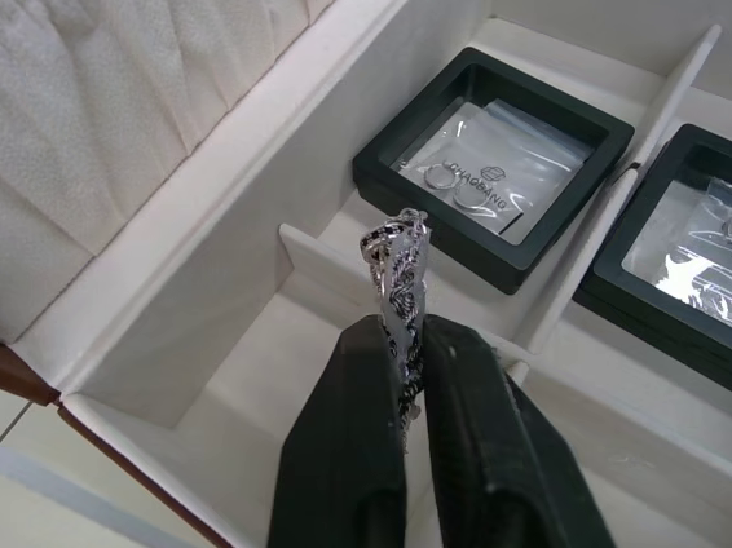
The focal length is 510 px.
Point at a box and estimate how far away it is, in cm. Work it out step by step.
Location: (476, 78)
Edges: (410, 103), (575, 215)
Apparent span = √((575 - 410)² + (215 - 103)²) = 199 px
Physical span ≈ 7.2 cm
Distance from the camera = focal length × physical span / apparent span = 510 × 7.2 / 199 = 18.5 cm
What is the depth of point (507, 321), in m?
0.172
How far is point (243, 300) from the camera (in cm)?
16.2
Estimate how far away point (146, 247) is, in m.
0.133
